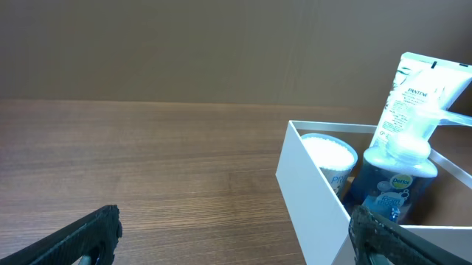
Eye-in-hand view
In order to align with the box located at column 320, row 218, should the arm translate left or right?
right
Distance from the jaw tips to the box along the approach axis?
10.8 cm
Which direction along the image's vertical axis must the gripper shift to point at the box?
down
